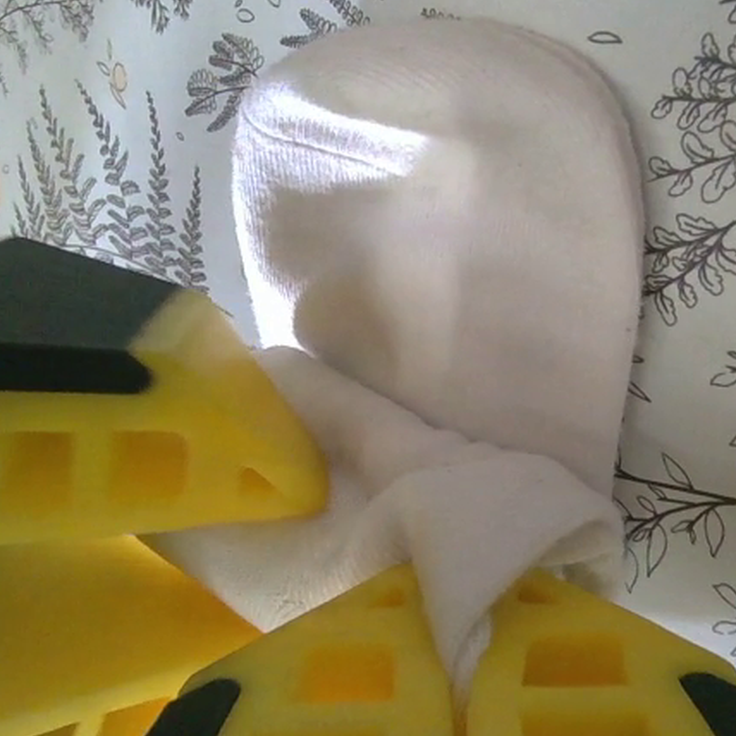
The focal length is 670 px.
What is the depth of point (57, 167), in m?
0.220
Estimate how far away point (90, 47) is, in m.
0.188
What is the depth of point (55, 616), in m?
0.103
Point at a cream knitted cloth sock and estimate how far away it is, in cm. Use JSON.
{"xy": [446, 224], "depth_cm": 10.5}
